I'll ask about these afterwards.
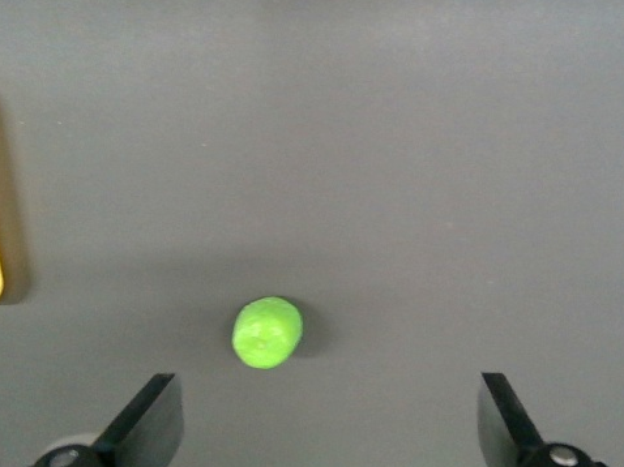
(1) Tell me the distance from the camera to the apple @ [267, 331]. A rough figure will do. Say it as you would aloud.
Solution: Five hundred forty-eight millimetres
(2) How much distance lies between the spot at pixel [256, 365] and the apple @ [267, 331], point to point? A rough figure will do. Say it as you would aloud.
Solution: Forty-six millimetres
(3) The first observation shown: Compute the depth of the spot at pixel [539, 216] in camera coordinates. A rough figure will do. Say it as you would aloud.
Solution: Five hundred fifty-eight millimetres
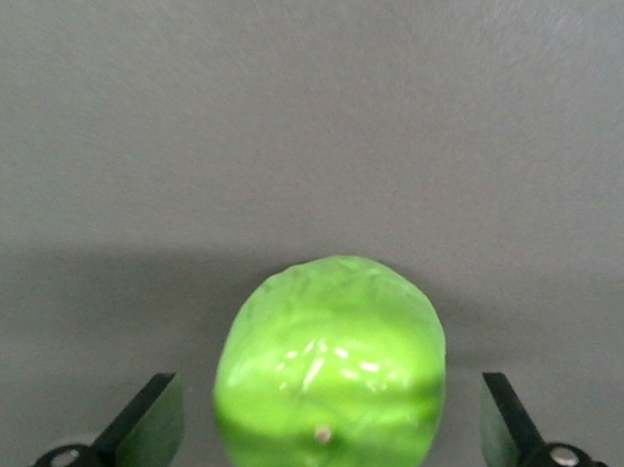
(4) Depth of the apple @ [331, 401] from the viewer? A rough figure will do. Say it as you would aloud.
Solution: One hundred twenty-seven millimetres
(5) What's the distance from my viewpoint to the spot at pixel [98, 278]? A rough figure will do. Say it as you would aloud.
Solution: Two hundred three millimetres
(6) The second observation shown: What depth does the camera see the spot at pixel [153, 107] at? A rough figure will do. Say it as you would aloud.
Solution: One hundred eighty-eight millimetres
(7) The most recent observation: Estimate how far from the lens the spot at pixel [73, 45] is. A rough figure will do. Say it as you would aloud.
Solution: One hundred eighty-six millimetres
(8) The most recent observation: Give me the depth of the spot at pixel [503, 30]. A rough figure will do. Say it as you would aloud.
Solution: One hundred seventy millimetres
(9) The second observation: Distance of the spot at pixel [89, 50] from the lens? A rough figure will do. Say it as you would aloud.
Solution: One hundred eighty-six millimetres
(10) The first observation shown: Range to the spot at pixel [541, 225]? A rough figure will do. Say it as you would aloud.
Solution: Five hundred sixty-one millimetres
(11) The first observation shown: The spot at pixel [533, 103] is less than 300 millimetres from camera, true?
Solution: No
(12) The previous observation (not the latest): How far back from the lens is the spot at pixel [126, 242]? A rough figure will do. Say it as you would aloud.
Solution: Six hundred twelve millimetres
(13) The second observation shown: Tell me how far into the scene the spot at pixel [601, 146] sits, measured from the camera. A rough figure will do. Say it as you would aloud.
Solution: One hundred seventy-five millimetres
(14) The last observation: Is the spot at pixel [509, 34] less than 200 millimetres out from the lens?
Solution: Yes
